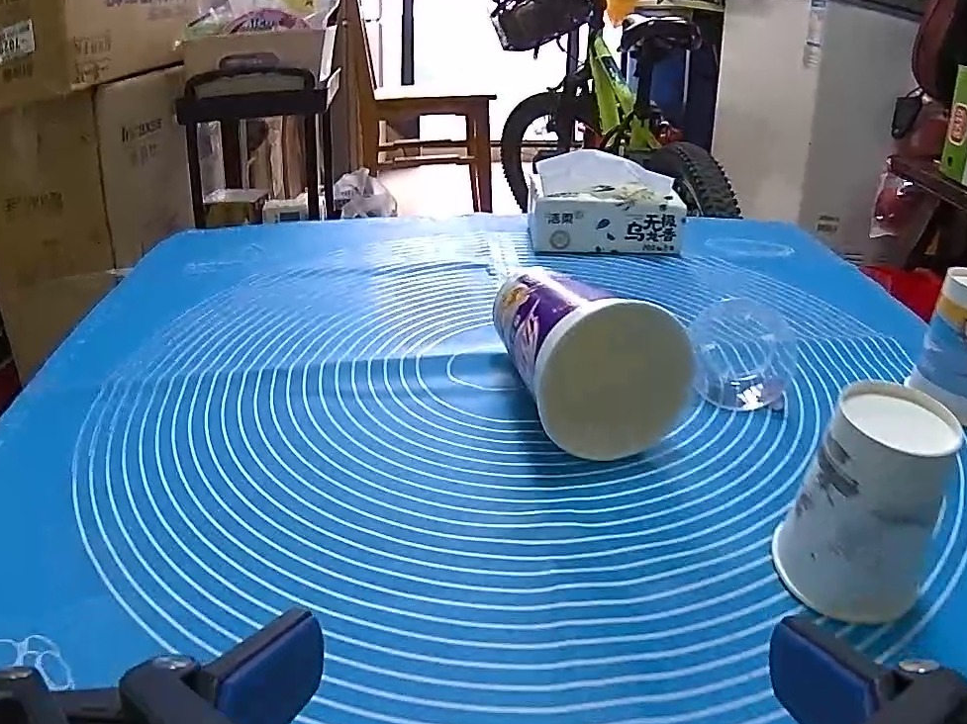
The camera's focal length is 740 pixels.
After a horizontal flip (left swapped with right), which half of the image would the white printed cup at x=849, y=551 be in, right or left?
left
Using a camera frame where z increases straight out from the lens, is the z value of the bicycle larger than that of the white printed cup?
yes
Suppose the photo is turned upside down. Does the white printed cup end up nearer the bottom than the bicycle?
no
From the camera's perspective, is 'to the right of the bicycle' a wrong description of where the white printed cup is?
no
